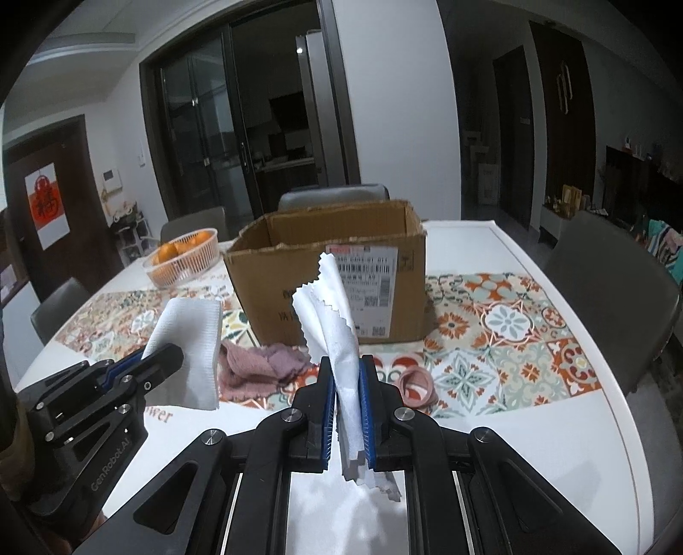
**Is the distance from the camera to the surface at [434, 206] greater than the distance to the surface at [482, 170]?**
No.

**Checking: how far is the surface at [433, 173] from my camera right now, in m?**
1.33 meters.

**Estimate how far from the lens the surface at [497, 115] is. (in m)**
2.42 meters.

